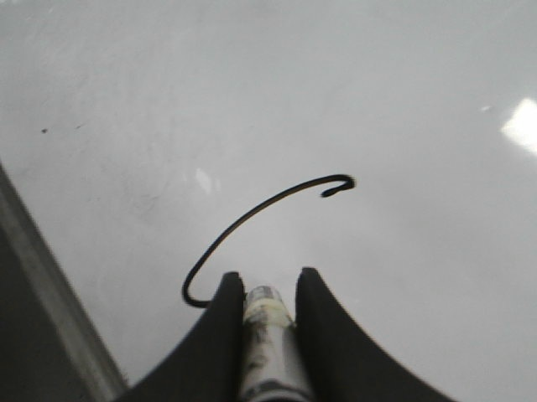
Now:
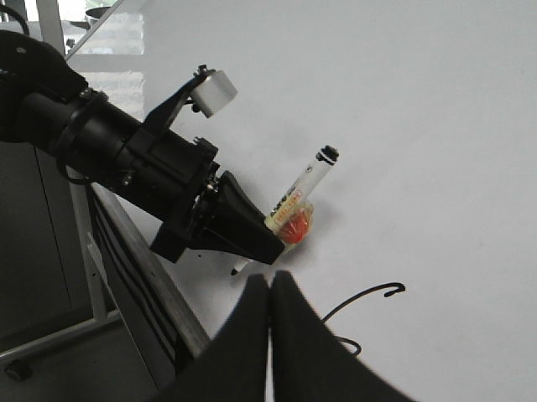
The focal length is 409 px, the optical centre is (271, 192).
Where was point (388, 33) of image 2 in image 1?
out of view
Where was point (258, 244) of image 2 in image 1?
moved
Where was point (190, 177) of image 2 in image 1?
moved
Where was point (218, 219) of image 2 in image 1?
moved
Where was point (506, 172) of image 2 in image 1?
out of view
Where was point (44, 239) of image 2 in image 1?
out of view
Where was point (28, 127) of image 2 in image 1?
moved
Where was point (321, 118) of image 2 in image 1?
out of view
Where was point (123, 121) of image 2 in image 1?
moved
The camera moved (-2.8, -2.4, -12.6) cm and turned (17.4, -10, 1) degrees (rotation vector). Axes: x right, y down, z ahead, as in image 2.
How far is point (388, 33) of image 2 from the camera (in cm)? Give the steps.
Match in image 1: out of view, so can't triangulate
Estimated depth ≈ 40.9 cm
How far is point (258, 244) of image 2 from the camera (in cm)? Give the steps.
Match in image 1: it moved, so can't triangulate
Estimated depth ≈ 33.4 cm
